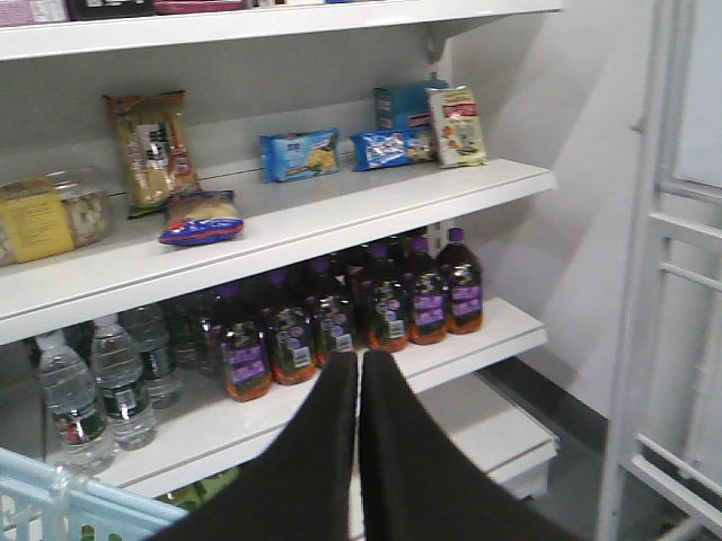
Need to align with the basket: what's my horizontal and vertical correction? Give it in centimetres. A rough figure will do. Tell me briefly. Go 15 cm left and 15 cm down.
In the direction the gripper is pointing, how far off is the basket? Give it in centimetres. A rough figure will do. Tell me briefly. The basket: 12 cm.
